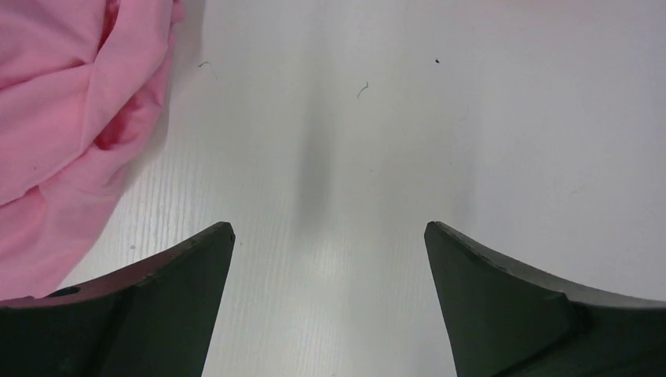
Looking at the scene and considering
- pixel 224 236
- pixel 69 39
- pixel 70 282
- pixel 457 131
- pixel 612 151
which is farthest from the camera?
pixel 612 151

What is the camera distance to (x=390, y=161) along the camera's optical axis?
0.305 metres

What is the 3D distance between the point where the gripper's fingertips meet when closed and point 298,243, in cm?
14.8

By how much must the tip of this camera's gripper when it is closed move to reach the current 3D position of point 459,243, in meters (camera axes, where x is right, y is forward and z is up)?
(0.044, -0.037, -0.001)

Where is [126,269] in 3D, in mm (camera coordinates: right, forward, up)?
(-56, 92, -22)

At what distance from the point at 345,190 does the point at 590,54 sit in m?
0.289

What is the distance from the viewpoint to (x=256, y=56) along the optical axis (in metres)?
0.284

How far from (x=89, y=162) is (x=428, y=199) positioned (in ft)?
0.880

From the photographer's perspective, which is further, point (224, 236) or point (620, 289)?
point (620, 289)

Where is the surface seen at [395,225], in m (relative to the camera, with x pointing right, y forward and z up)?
(0.058, 0.307, -0.032)

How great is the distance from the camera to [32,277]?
0.252 meters

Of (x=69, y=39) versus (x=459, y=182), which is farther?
(x=459, y=182)

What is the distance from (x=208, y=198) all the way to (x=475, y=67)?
270 mm

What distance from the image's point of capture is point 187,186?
0.907 ft

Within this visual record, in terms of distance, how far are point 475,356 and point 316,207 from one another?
0.205 m

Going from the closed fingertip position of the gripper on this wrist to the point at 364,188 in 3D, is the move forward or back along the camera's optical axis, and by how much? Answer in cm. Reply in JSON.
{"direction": "forward", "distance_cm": 15.2}

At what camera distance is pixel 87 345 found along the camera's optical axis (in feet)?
0.204

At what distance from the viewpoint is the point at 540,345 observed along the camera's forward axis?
0.225ft

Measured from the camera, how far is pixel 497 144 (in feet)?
1.060

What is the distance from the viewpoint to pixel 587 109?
340mm

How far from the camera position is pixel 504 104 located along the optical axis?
12.77 inches

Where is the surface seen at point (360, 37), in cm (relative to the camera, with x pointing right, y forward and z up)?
(2.5, 30.0, 13.5)

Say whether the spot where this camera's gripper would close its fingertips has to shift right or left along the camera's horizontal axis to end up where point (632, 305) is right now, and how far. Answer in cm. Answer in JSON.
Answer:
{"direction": "right", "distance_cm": 5.4}

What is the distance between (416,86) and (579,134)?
0.586 feet

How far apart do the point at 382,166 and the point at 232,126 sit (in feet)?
0.441

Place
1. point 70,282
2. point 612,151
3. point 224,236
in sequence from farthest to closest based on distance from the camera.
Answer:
point 612,151, point 70,282, point 224,236
